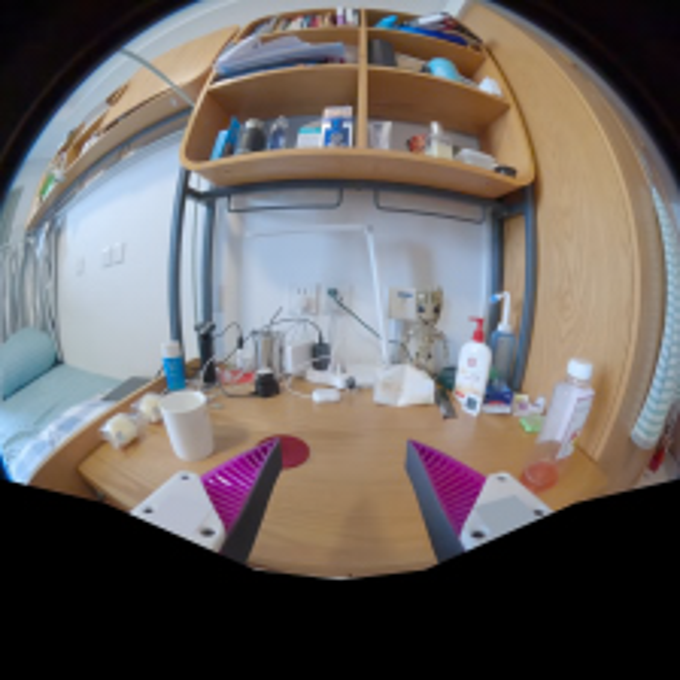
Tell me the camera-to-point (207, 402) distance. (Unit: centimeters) 51.4 centimeters.
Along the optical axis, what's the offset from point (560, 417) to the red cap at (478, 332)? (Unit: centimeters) 27.8 centimeters.
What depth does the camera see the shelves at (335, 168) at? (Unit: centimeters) 48.5 centimeters.
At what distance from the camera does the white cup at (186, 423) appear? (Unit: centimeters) 30.7 centimeters.
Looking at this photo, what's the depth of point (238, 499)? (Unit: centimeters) 8.8 centimeters.
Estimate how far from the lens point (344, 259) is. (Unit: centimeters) 70.5 centimeters.
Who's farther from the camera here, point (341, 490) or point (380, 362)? Point (380, 362).
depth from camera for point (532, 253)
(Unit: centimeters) 47.9 centimeters.
